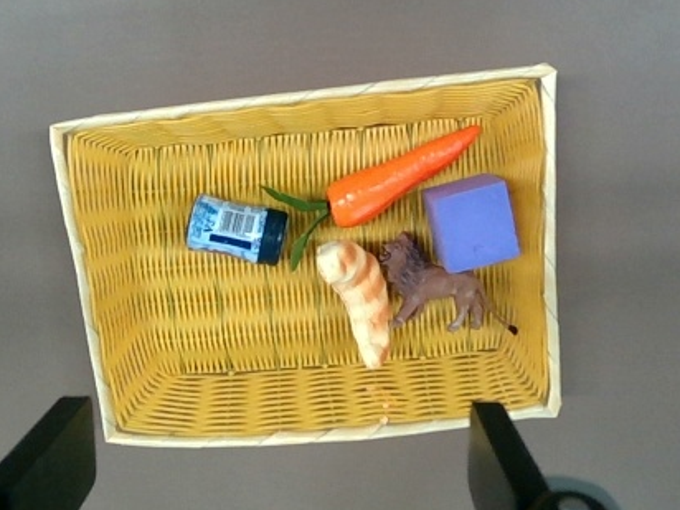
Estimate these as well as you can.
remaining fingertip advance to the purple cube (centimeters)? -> 33.3
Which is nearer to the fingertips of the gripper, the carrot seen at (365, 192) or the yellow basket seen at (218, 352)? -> carrot
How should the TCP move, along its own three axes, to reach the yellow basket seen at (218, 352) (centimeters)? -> 8.8 left / 14.3 down / 40.5 forward
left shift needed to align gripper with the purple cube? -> No.
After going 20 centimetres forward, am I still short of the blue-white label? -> Yes.
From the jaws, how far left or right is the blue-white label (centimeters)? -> 7.1 left
